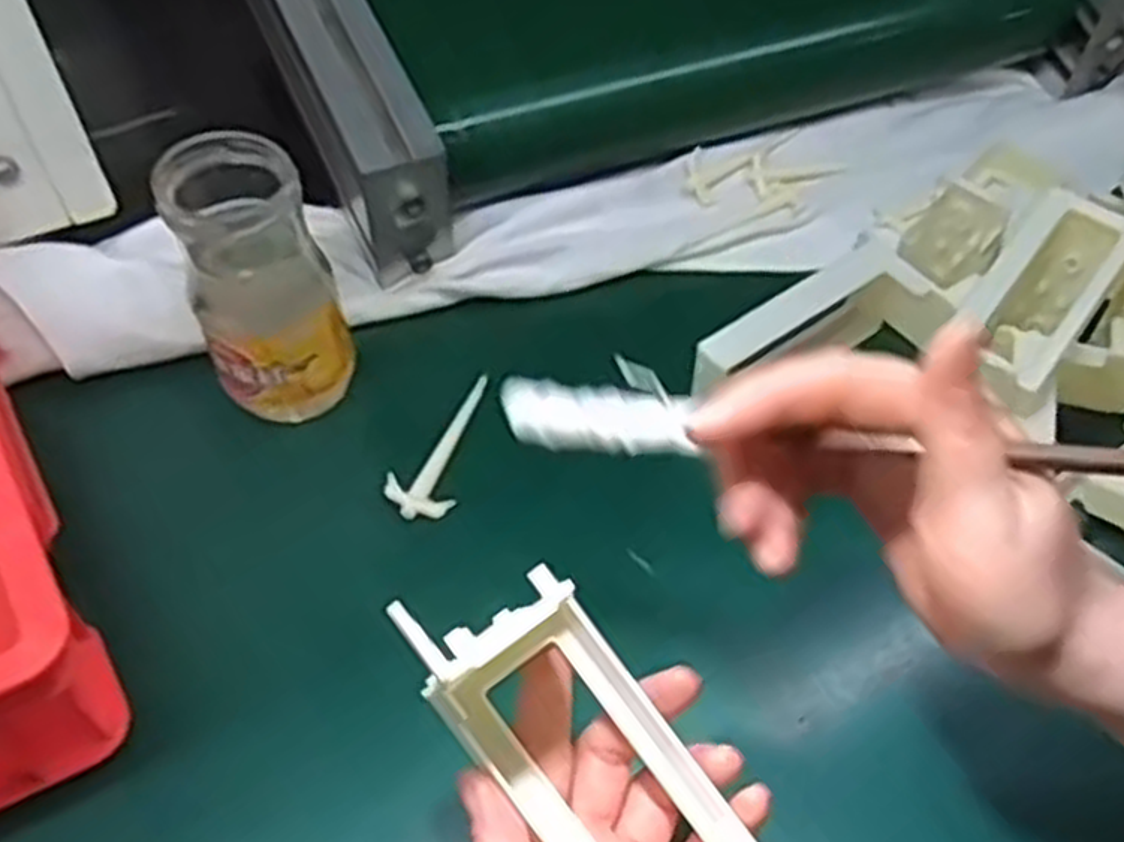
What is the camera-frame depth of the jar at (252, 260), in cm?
47.5
